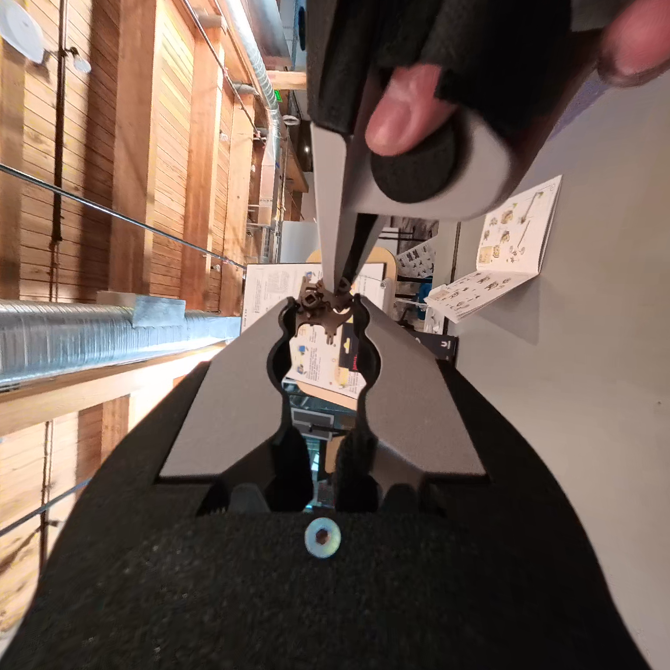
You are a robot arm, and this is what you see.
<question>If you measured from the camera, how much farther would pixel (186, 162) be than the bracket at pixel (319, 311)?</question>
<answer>401 cm.</answer>
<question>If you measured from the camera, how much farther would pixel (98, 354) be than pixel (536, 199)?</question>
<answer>174 cm.</answer>
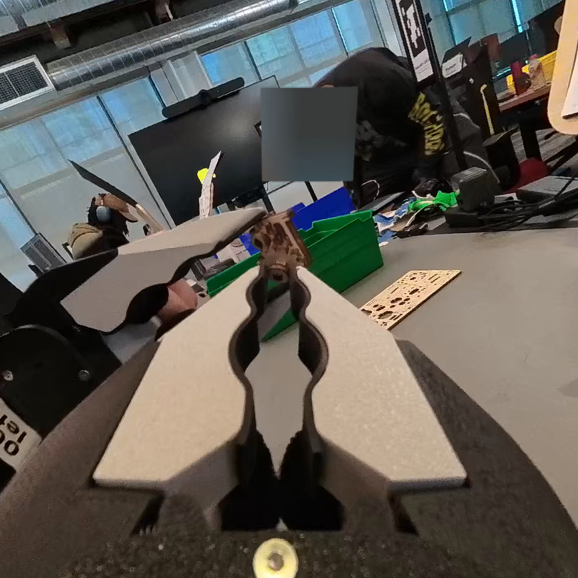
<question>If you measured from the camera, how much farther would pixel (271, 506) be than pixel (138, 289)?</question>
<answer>10 cm.</answer>
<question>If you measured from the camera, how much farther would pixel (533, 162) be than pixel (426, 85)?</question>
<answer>123 cm.</answer>
